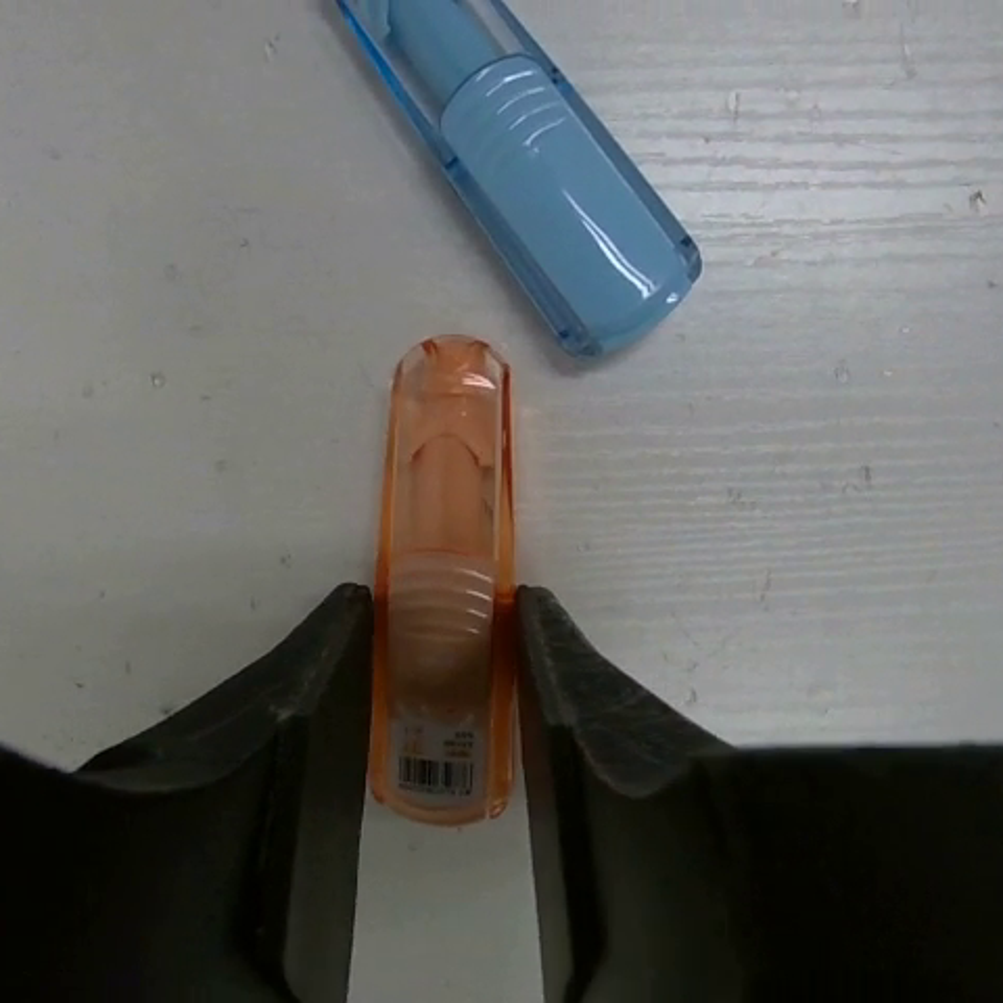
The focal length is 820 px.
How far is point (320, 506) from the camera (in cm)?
15.0
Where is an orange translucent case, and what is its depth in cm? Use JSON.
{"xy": [448, 567], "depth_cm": 13.6}
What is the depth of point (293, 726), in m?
0.08
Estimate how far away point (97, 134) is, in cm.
14.5
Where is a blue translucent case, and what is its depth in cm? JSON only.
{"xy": [527, 157], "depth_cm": 12.9}
